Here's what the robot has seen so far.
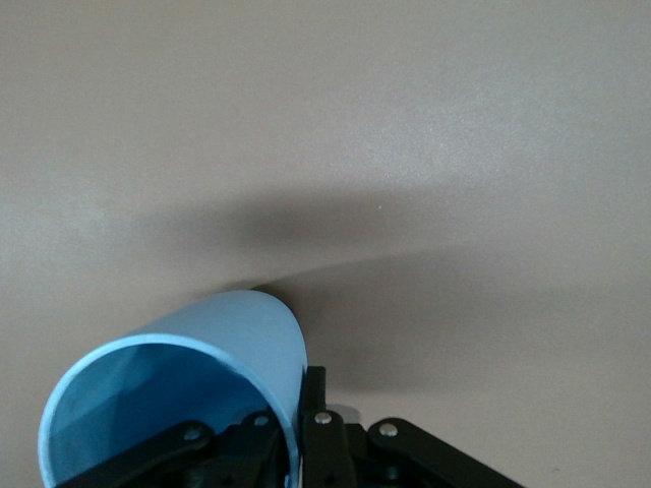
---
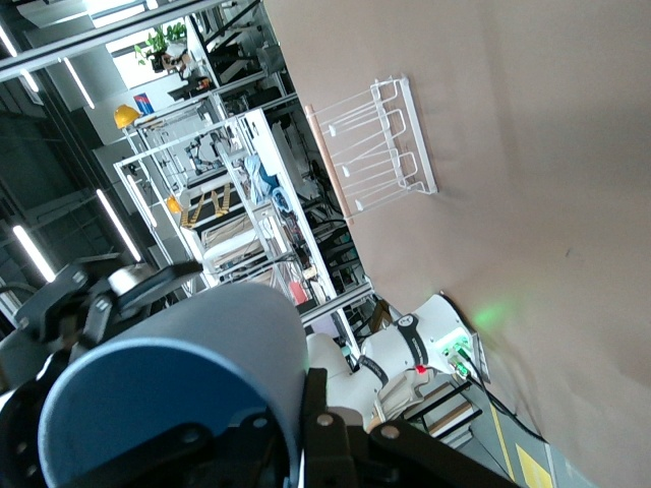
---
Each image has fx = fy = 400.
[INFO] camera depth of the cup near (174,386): 0.175 meters
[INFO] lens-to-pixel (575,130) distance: 0.437 meters
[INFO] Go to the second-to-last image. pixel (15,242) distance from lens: 0.232 meters
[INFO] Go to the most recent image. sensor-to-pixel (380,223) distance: 1.201 meters
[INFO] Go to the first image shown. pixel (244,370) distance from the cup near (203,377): 0.095 meters
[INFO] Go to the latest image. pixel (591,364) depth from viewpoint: 0.580 meters
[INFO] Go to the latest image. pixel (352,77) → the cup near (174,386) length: 0.894 meters
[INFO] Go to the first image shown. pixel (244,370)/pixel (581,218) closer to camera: pixel (244,370)
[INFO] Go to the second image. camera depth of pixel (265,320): 0.153 meters
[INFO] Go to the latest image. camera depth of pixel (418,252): 1.020 meters
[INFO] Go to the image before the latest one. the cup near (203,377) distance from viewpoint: 0.196 meters
